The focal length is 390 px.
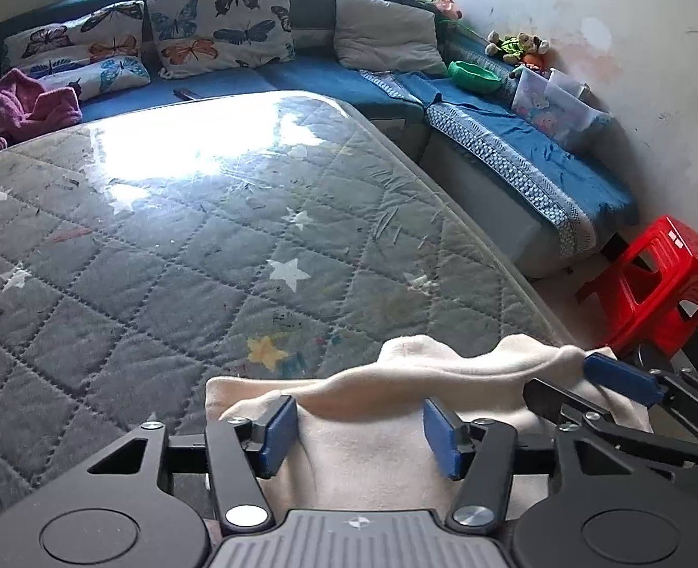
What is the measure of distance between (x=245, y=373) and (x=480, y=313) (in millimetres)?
160

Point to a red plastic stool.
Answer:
(657, 287)

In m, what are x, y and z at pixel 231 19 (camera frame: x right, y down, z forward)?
(-0.492, -1.107, 1.284)

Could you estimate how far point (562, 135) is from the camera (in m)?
1.467

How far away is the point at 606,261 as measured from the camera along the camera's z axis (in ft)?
5.235

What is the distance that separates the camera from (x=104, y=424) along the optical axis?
15.3 centimetres

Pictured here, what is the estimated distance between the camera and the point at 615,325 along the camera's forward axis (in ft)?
3.691

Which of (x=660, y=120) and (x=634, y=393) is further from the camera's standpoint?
(x=660, y=120)

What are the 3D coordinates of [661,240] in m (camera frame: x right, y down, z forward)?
(1.044, -0.169, 0.981)

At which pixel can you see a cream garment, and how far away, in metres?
(374, 444), 0.154 metres

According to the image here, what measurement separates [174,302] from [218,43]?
1543 mm

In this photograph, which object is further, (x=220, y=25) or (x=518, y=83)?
(x=518, y=83)

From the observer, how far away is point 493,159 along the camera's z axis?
1.285m

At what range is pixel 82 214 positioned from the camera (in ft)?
0.791

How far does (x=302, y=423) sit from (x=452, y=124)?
147.5 cm

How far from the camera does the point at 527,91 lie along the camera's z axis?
5.007 feet

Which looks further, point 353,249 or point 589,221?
point 589,221

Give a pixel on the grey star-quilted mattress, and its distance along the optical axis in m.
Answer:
(176, 265), 0.229 m

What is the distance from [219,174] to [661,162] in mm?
1855

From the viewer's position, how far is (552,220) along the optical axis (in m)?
1.129

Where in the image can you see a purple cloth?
(24, 105)
